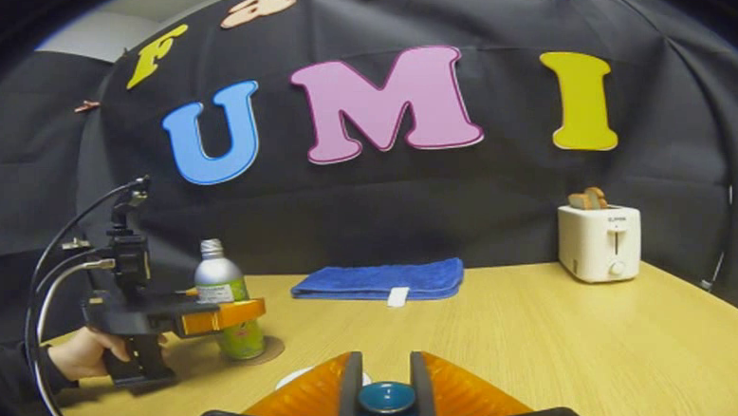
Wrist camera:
depth of the spot at (311, 157)
Reply in plain English.
Along the camera's viewing axis, the spot at (311, 157) is 27.7 in out.
depth of the spot at (420, 241)
Reply in plain English.
Along the camera's viewing axis, the spot at (420, 241) is 27.0 in out.
depth of the spot at (217, 227)
Reply in plain English.
Along the camera's viewing axis, the spot at (217, 227) is 32.6 in out.
depth of the spot at (573, 81)
Reply in plain English.
Along the camera's viewing axis, the spot at (573, 81) is 19.1 in out.
depth of the spot at (600, 211)
Reply in plain English.
Along the camera's viewing axis, the spot at (600, 211) is 16.0 in out.
depth of the spot at (558, 302)
Reply in plain English.
Along the camera's viewing axis, the spot at (558, 302) is 15.5 in out.
I want to know how far the spot at (284, 227) is from the camera. Reply in plain English.
The distance between the lens and the spot at (284, 227) is 30.3 in.
